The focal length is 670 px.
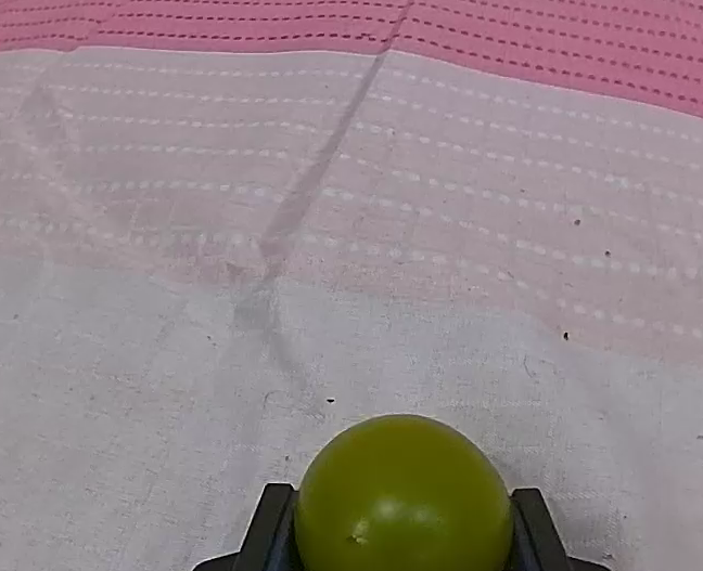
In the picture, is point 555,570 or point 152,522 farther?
point 152,522

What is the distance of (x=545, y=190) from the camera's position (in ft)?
0.636

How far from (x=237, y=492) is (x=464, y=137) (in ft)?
0.448

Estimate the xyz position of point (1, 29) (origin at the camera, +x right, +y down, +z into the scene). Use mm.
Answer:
(-193, -142, 312)

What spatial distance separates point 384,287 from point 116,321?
69 millimetres

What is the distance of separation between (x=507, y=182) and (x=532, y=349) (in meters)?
0.064

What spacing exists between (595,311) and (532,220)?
3.6cm

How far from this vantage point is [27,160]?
219mm

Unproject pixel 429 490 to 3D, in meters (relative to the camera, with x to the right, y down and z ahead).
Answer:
(0.012, 0.032, 0.100)

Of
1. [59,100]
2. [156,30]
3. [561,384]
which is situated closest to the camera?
[561,384]

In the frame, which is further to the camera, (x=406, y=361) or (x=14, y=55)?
(x=14, y=55)

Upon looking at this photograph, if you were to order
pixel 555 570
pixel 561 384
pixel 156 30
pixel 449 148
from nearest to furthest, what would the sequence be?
1. pixel 555 570
2. pixel 561 384
3. pixel 449 148
4. pixel 156 30

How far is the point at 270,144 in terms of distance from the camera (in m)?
0.214

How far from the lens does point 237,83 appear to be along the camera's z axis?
24.4 cm

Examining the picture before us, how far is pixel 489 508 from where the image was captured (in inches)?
4.00

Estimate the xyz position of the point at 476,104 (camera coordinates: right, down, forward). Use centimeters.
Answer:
(4.3, -6.4, 22.7)

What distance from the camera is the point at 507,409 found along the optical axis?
14.2cm

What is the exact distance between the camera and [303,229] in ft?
0.603

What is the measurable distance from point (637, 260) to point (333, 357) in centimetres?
8.8

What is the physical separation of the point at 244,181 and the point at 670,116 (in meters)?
0.157

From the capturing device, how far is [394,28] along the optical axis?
0.271 m

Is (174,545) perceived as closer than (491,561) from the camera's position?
No

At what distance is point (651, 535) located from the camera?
119 mm
